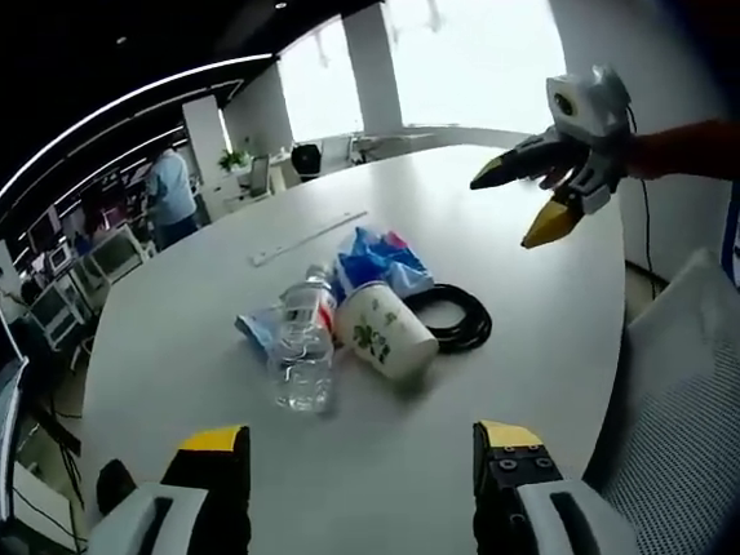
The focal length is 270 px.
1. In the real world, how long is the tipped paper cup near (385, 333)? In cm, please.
around 9.7 centimetres
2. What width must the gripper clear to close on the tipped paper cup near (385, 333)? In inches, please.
around 2.5 inches
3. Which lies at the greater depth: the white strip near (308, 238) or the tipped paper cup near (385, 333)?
the white strip
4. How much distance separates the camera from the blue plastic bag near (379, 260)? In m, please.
around 0.310 metres
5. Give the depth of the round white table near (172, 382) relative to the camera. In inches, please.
around 11.7 inches
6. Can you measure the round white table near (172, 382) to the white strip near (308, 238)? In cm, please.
around 39.4 centimetres
